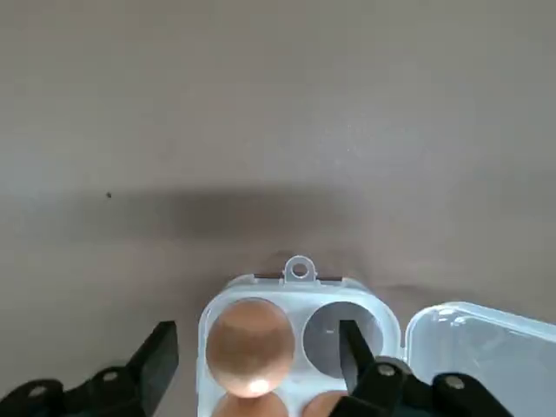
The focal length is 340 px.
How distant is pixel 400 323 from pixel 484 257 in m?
0.06

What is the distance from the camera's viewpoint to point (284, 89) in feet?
0.64

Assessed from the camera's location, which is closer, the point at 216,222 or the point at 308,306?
the point at 308,306

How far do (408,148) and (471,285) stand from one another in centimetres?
9.0

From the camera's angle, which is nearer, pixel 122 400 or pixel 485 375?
pixel 122 400

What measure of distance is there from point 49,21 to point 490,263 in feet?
0.97

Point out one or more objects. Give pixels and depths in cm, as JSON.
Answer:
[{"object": "brown egg", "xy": [253, 335], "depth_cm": 15.6}]

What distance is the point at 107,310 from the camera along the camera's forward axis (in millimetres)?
204

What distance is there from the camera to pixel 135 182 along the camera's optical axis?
0.20m

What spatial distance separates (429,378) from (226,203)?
0.14m

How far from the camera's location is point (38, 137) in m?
0.20

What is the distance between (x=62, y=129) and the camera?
0.20 m

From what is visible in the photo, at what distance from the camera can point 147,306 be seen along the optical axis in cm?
20.4

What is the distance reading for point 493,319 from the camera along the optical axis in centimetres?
15.5

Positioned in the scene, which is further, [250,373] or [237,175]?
[237,175]

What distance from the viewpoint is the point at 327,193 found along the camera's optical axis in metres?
0.20

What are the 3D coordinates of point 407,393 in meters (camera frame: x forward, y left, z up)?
(0.094, -0.036, -0.052)

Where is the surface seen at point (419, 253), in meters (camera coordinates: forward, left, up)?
(0.198, -0.083, -0.026)
